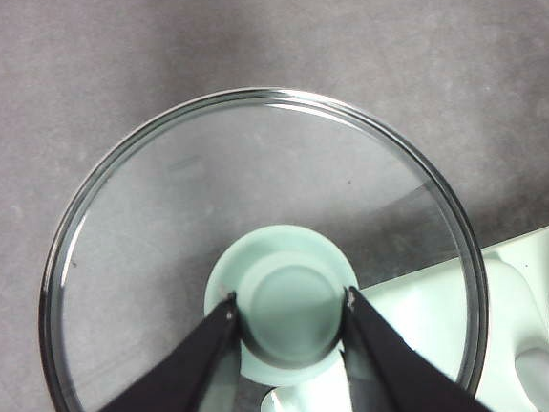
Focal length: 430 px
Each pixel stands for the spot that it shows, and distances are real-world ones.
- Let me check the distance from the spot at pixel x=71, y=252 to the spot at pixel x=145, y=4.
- 31.1 centimeters
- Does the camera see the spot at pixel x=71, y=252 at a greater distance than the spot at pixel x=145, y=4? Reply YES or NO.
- NO
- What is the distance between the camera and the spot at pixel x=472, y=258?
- 15.9 centimeters
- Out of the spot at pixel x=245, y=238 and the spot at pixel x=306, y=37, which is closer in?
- The spot at pixel x=245, y=238
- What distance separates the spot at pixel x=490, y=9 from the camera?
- 40.4 centimeters
